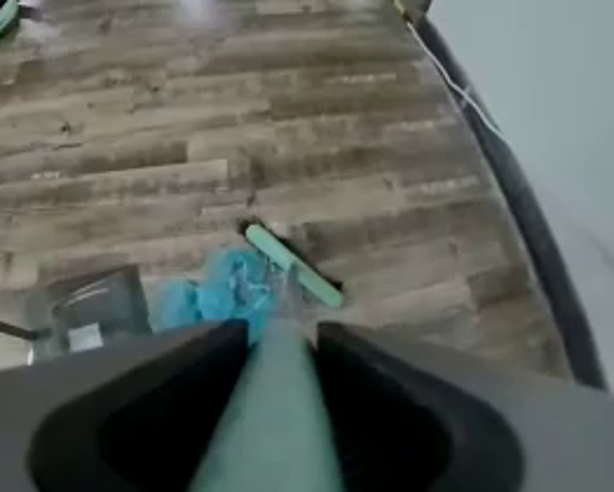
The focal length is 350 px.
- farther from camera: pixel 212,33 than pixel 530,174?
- yes
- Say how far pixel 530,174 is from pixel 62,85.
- About 1.355 meters, straight-line.
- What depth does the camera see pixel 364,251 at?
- Approximately 0.810 meters.
